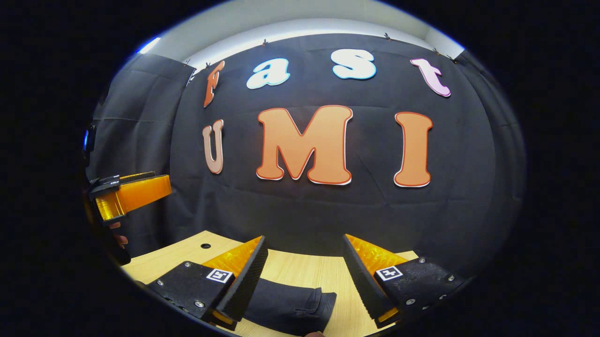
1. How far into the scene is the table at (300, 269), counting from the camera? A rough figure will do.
18 inches.
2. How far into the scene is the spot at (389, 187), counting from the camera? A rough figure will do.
18 inches.
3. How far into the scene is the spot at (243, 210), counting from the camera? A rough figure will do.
25 inches.
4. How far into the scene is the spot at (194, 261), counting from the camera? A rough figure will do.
16 inches.
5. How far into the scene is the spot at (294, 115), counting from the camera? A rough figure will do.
21 inches.
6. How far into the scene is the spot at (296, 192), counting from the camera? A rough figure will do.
21 inches.
